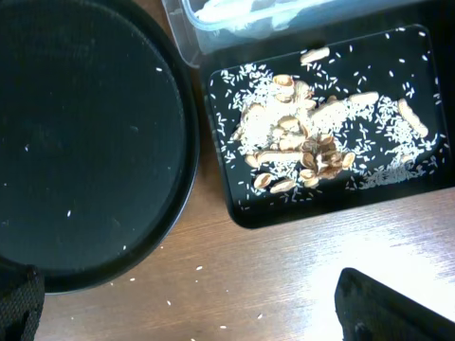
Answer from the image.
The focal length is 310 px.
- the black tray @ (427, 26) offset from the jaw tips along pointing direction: 301 mm.
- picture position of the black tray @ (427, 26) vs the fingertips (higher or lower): Higher.
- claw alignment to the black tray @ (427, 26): 262 mm to the right, then 75 mm up.
